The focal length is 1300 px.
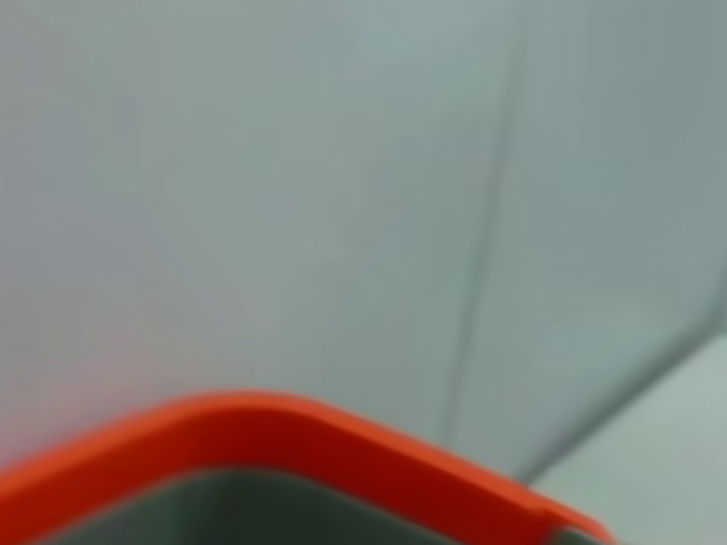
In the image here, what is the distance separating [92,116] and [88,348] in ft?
0.232

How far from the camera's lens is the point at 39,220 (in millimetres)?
341

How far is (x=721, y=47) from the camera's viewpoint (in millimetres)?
704

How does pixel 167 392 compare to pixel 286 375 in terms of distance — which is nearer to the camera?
pixel 167 392

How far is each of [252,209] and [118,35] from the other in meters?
0.090

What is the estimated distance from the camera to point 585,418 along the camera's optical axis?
752 millimetres

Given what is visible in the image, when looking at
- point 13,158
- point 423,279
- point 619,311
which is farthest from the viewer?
point 619,311

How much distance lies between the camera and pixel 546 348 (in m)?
0.664

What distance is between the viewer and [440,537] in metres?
0.393

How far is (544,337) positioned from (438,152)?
191 mm

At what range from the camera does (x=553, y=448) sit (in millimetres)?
726

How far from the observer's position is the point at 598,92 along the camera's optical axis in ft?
1.947

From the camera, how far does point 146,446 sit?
0.386 m

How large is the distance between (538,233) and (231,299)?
0.720ft

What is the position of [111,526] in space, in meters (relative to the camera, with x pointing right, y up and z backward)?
(-0.075, -0.076, -0.387)

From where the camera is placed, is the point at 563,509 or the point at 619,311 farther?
the point at 619,311

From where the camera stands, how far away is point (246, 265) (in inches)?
16.60

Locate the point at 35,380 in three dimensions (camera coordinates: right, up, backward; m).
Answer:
(-0.090, -0.030, -0.361)

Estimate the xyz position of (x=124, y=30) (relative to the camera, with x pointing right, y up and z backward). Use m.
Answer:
(-0.061, 0.062, -0.339)

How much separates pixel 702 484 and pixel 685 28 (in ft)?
0.855

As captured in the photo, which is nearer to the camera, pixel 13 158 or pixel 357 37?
pixel 13 158

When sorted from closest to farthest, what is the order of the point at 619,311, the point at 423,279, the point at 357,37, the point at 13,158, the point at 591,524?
the point at 13,158
the point at 591,524
the point at 357,37
the point at 423,279
the point at 619,311

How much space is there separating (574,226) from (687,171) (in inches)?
5.21
